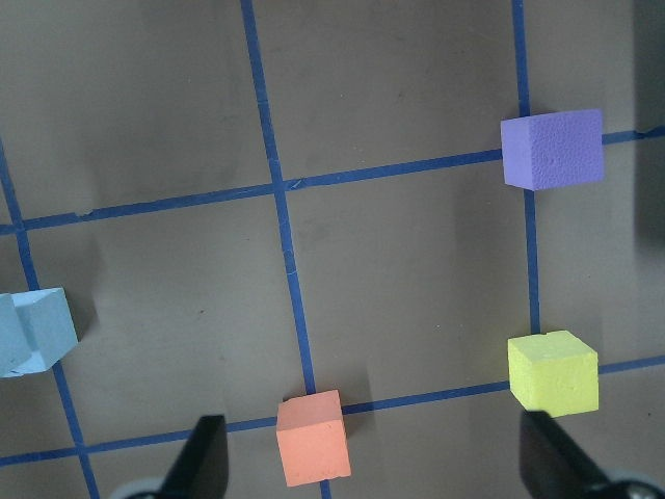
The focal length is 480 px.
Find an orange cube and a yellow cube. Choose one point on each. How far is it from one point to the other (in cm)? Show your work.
Orange cube: pixel (310, 423), depth ≈ 44.1 cm
Yellow cube: pixel (553, 366), depth ≈ 43.7 cm
Offset in the image plane ≈ 22.7 cm
Depth offset = 44.1 − 43.7 = 0.4 cm
Straight-line distance = √(offset in the image plane² + depth offset²) = √(22.7² + 0.4²) = 22.7 cm
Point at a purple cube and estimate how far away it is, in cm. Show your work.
Position in the image: (553, 150)
Opposite edges: (549, 113), (557, 186)
Size in the image = √((557 − 549)² + (186 − 113)²) = 73 px
True size ≈ 6.0 cm
Depth = focal length × true size / size in the image = 480 × 6.0 / 73 = 39.5 cm
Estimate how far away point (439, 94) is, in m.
0.44
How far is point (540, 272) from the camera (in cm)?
48.1
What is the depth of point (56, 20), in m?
0.41
